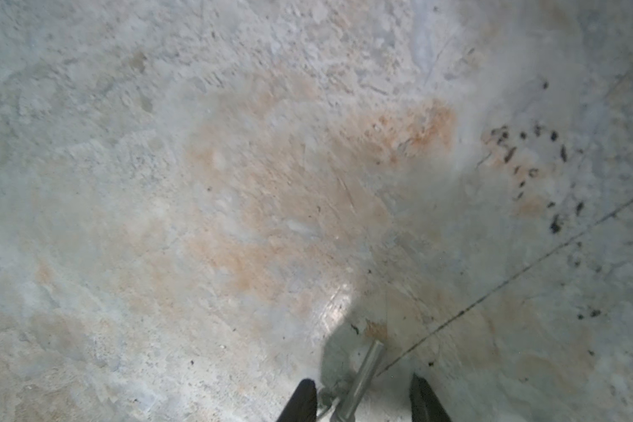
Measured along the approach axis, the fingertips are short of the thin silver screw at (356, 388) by 5mm.
